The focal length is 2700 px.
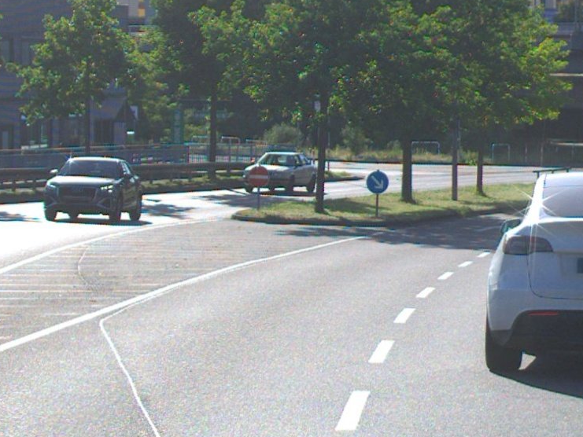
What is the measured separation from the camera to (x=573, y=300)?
20.0 m

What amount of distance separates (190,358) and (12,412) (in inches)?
217

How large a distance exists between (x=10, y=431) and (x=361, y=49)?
5440 cm

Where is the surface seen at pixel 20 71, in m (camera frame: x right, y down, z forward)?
(-7.38, -3.99, 73.55)

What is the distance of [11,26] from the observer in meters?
73.4

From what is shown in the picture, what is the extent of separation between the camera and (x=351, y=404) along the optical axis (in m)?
18.6

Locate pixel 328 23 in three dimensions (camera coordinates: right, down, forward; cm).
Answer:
(98, -511, 7100)

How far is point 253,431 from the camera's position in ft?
54.2

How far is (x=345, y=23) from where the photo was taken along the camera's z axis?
70278mm

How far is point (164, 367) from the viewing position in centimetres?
2182

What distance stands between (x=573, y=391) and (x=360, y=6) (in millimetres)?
51542

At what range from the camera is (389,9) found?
7035 centimetres

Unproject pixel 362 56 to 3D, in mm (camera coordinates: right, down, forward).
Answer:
(1825, -4151, 69778)

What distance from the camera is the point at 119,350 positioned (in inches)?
923

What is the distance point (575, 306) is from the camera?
1992 cm
